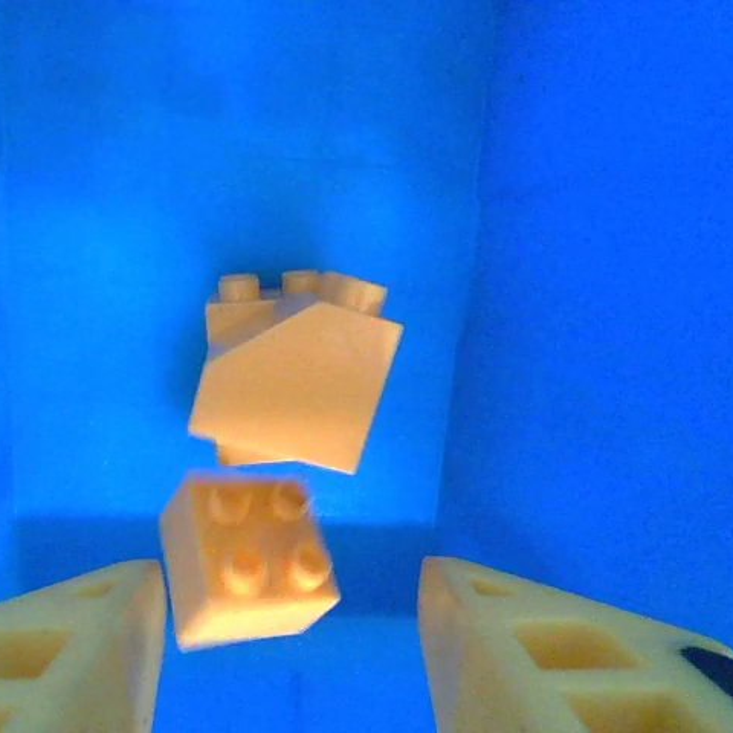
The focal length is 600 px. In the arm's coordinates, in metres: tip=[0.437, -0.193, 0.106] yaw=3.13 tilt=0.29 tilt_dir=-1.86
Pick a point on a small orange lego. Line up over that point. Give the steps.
Small orange lego: at (248, 559)
Spot straight below the gripper: (288, 590)
Error right in the picture ≈ -0.007 m
Error up in the picture ≈ 0.005 m
Picture right, in the arm's axes = (cos(yaw), sin(yaw)) = (cos(3.13), sin(3.13)) = (-1.000, 0.012)
Picture up, in the arm's axes = (-sin(yaw), cos(yaw)) = (-0.012, -1.000)
Move = error right × picture right + error up × picture up = -0.007 × (-1.000, 0.012) + 0.005 × (-0.012, -1.000) = (0.007, -0.005) m
Goal = tip + move = (0.437, -0.193) + (0.007, -0.005) = (0.444, -0.198) m
Length of the move = √(0.007² + (-0.005)²) = 0.009 m
Lined up before moving (within 0.02 m)? 0.009 < 0.02, so yes
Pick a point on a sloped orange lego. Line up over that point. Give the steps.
Sloped orange lego: at (292, 382)
Spot straight below the gripper: (288, 590)
Error right in the picture ≈ 0.002 m
Error up in the picture ≈ 0.029 m
Picture right, in the arm's axes = (cos(yaw), sin(yaw)) = (cos(3.13), sin(3.13)) = (-1.000, 0.012)
Picture up, in the arm's axes = (-sin(yaw), cos(yaw)) = (-0.012, -1.000)
Move = error right × picture right + error up × picture up = 0.002 × (-1.000, 0.012) + 0.029 × (-0.012, -1.000) = (-0.002, -0.029) m
Goal = tip + move = (0.437, -0.193) + (-0.002, -0.029) = (0.435, -0.222) m
Length of the move = √((-0.002)² + (-0.029)²) = 0.029 m
Lined up before moving (within 0.02 m)? 0.029 ≥ 0.02, so no
